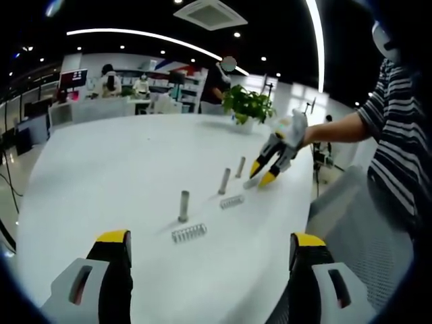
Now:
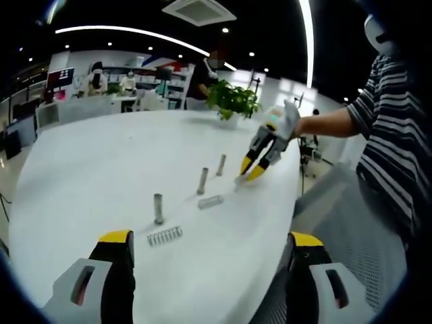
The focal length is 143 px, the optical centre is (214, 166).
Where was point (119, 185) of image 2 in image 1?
[140, 183]
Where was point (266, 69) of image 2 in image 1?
[278, 74]
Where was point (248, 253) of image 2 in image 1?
[268, 250]
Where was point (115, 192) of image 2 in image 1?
[136, 190]
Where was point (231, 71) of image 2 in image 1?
[244, 76]
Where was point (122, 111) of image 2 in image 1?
[136, 113]
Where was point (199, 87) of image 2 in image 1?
[213, 91]
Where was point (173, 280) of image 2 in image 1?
[196, 276]
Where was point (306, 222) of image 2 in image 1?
[319, 226]
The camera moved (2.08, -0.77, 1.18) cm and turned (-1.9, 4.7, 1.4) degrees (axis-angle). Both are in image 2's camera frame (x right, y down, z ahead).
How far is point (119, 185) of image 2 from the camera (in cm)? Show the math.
Match in image 1: (140, 183)
Lens distortion: too large to triangulate
Estimated depth ≈ 25.3 cm
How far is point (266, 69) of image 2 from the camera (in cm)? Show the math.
Match in image 1: (278, 74)
Lens distortion: too large to triangulate
Estimated depth ≈ 385.5 cm
